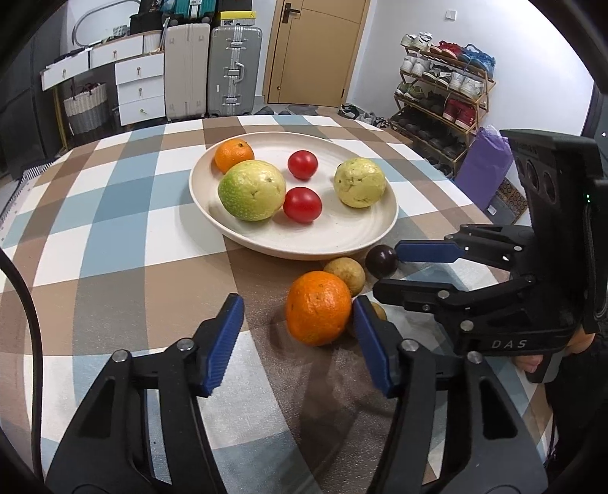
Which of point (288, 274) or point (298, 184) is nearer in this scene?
point (288, 274)

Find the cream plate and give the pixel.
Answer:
[342, 243]

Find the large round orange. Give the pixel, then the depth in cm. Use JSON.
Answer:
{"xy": [318, 307], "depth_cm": 10.7}

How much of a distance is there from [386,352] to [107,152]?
0.40 m

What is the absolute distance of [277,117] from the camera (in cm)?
39.9

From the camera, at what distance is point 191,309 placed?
0.13 m

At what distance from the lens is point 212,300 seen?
13.9 cm

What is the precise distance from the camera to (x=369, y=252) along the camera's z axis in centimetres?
17.5

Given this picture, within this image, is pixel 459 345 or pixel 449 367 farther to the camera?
pixel 459 345

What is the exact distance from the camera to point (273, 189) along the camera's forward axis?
0.532 ft

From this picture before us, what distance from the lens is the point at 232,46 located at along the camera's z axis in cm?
118.4

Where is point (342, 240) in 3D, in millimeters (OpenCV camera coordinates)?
(37, 2, 191)

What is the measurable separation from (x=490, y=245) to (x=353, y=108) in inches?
106.12

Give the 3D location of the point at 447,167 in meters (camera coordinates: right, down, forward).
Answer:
(1.043, -0.493, 1.324)

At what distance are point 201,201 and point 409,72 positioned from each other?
77.79 inches

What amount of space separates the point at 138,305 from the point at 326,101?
9.806 feet

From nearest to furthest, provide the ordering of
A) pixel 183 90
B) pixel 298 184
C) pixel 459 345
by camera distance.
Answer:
pixel 459 345, pixel 298 184, pixel 183 90

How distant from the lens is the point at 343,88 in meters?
2.46

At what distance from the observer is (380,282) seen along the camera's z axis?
5.49 inches
